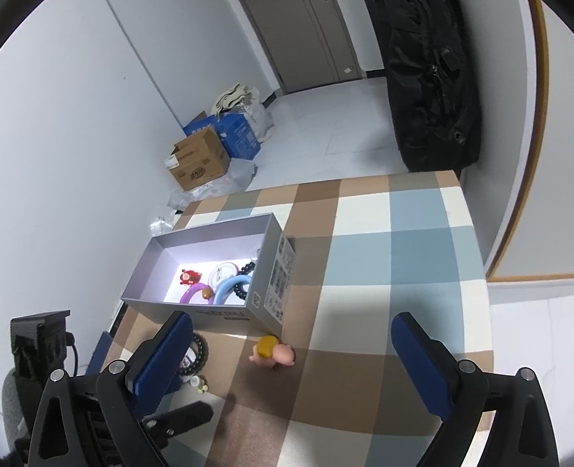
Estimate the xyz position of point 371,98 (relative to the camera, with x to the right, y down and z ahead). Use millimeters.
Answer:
(614, -998, 1543)

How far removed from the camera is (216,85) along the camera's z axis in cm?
151.5

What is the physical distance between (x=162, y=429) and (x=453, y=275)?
9.94 inches

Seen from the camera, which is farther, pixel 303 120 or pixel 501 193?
pixel 303 120

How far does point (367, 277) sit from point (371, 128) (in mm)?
1269

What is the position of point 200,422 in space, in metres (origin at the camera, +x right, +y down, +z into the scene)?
(-0.064, 0.136, 0.132)

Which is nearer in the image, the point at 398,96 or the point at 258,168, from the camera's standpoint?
the point at 398,96

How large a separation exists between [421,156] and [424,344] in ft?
1.409

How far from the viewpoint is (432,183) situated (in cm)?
25.4

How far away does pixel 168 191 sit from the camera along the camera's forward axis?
1188 mm

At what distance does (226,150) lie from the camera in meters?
1.302

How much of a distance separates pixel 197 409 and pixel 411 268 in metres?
0.210

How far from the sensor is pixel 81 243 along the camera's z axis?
757mm

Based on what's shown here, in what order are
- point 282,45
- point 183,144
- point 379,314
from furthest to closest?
point 282,45
point 183,144
point 379,314

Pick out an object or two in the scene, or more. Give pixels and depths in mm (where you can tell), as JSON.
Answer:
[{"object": "dark beaded bracelet", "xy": [246, 267]}, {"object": "purple ring", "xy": [191, 293]}, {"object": "open grey box", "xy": [206, 311], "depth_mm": 187}, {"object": "blue ring", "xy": [228, 287]}, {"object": "pink figurine", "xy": [274, 354], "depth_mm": 176}, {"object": "black bag", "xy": [427, 65], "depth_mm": 261}]

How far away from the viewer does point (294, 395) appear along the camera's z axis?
0.163m

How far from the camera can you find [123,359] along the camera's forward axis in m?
0.245

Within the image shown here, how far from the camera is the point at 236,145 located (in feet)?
4.269
